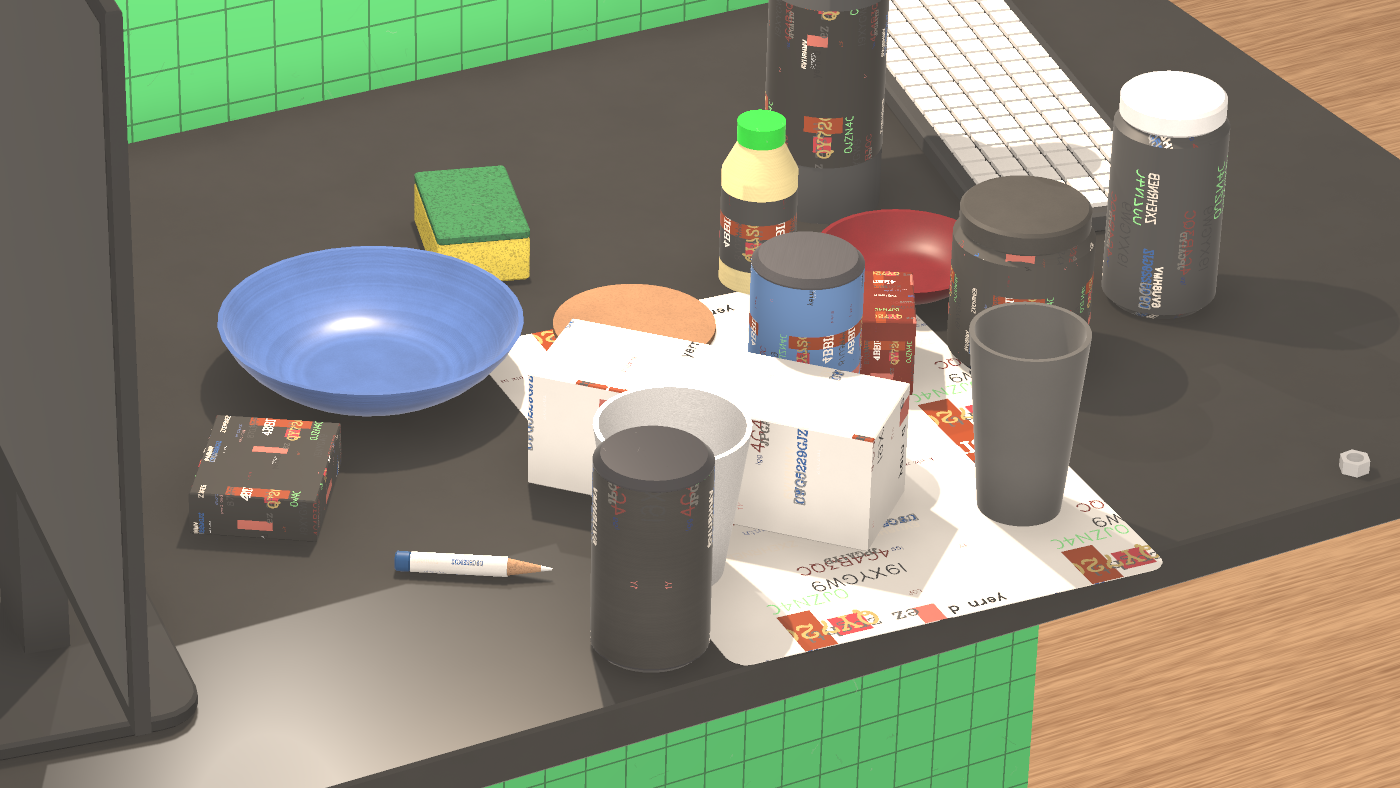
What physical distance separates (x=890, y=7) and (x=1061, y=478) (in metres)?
0.648

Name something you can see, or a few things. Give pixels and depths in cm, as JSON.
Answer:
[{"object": "jar", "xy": [1019, 251], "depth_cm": 284.6}, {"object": "bottle", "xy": [755, 194], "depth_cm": 294.5}]

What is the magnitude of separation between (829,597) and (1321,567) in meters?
1.756

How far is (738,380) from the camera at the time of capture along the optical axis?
2740mm

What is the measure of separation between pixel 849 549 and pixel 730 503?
3.86 inches

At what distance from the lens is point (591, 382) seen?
2.734 metres

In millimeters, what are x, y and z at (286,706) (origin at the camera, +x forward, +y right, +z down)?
(2572, -222, 168)

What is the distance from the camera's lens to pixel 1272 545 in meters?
2.778

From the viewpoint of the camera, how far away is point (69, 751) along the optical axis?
2.531 meters

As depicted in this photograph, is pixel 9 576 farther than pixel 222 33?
No

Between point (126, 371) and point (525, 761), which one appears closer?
point (126, 371)

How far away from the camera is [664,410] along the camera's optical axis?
8.846 ft

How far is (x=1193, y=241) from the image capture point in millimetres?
2936

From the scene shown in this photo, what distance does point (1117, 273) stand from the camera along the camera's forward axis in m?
2.960

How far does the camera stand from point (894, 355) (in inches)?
112.68

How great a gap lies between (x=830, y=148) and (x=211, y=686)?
2.128 feet

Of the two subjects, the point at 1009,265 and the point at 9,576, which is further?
the point at 1009,265

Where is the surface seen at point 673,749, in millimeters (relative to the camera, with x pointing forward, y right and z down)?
(3627, -20, 269)
